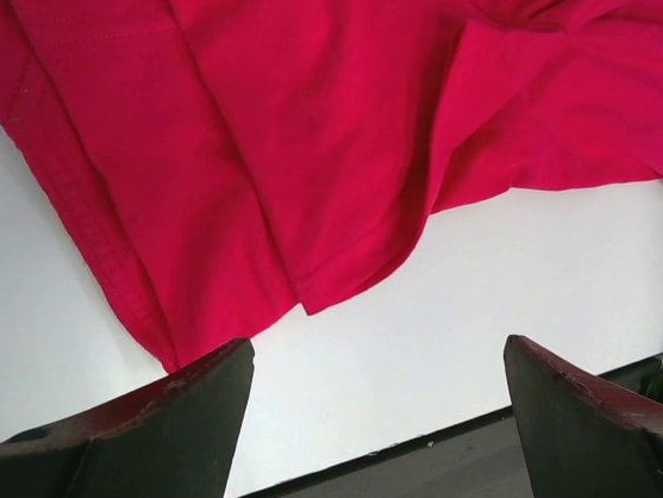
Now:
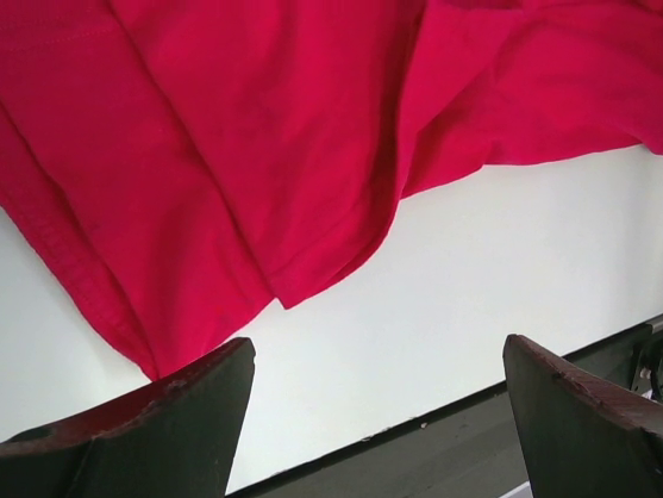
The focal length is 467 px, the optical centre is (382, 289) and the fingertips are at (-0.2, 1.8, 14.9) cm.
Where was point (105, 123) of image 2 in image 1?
[153, 118]
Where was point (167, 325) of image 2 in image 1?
[192, 322]
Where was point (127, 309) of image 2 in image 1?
[154, 303]
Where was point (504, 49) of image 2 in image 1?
[538, 75]
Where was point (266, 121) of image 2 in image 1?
[307, 128]
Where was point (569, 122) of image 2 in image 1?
[596, 151]
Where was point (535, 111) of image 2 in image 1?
[563, 138]
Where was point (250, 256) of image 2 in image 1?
[279, 260]
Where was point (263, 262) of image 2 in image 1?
[291, 267]
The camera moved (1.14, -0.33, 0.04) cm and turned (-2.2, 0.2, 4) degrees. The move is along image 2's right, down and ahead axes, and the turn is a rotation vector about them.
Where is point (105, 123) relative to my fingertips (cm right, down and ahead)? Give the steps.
In image 1: (153, 118)
Lens distortion: small
With the camera's turn undone = (153, 118) rotated by (2.2, -0.2, -4) degrees = (135, 114)
Shift in x = 135 - 105 = 30 px
Pixels from centre = 135 - 382 = -247 px
Depth = (focal length × move right - pixels from centre × move ahead) / shift = (467 × 1.14 - (-247) × 0.04) / 30 = (532.38 - (-9.88)) / 30 = 542.26 / 30 = 18.1 cm
Right of the camera ≈ -10.9 cm
Down from the camera ≈ -6.5 cm
Offset = (right, down, depth) - fingertips = (-10.9, -6.5, 18.1) - (-0.2, 1.8, 14.9) = (-10.7, -8.3, 3.2) cm
Would the fingertips close on that exact spot? no
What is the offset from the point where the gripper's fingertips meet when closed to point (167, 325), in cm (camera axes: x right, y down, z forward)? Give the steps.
In image 1: (192, 322)
Lens distortion: small
With the camera's turn undone = (192, 322) rotated by (2.2, -0.2, -4) degrees = (193, 317)
Shift in x = 193 - 167 = 26 px
Pixels from centre = 193 - 382 = -189 px
Depth = (focal length × move right - pixels from centre × move ahead) / shift = (467 × 1.14 - (-189) × 0.04) / 26 = (532.38 - (-7.56)) / 26 = 539.94 / 26 = 20.8 cm
Right of the camera = (x - centre x) × depth / focal length = (167 - 382) × 20.8 / 467 = -9.6 cm
Down from the camera = (y - centre y) × depth / focal length = (325 - 289) × 20.8 / 467 = 1.6 cm
Offset = (right, down, depth) - fingertips = (-9.6, 1.6, 20.8) - (-0.2, 1.8, 14.9) = (-9.4, -0.2, 5.9) cm
Would the fingertips close on that exact spot? no
